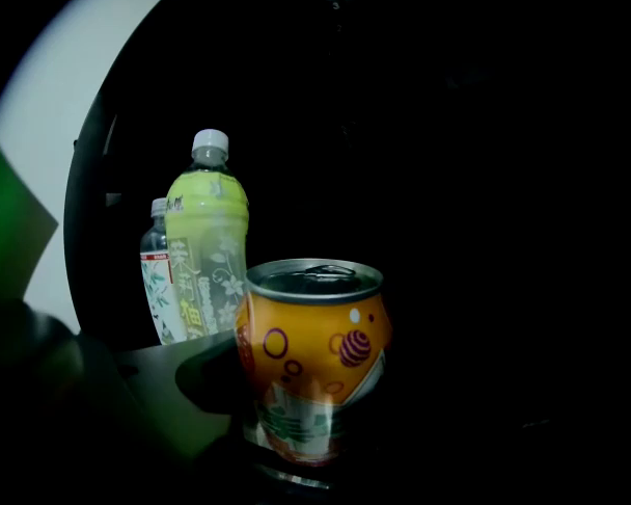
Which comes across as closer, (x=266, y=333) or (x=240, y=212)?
(x=266, y=333)

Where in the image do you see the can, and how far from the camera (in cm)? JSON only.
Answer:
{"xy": [312, 369], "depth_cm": 7.2}

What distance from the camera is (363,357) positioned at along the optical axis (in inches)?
3.06

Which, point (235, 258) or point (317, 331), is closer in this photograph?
point (317, 331)

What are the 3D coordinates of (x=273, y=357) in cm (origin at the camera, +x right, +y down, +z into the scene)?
(-2.2, 5.6, 7.3)

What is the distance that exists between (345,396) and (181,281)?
0.403ft

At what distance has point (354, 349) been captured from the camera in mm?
75

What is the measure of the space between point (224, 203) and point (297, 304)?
0.252 feet

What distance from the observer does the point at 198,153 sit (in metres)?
0.09

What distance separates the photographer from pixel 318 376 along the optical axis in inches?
2.87

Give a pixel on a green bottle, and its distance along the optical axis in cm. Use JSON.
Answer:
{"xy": [207, 255], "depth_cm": 8.3}

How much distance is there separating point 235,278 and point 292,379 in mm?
71

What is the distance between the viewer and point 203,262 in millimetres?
83

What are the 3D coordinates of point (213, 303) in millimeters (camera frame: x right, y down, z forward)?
(-65, 33, 88)

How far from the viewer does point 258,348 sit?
2.96 inches

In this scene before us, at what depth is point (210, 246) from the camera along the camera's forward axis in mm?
83

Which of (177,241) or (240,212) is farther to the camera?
(240,212)

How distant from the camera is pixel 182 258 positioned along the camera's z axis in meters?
0.08

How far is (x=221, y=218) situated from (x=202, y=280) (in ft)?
0.13

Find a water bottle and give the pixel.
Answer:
[158,276]
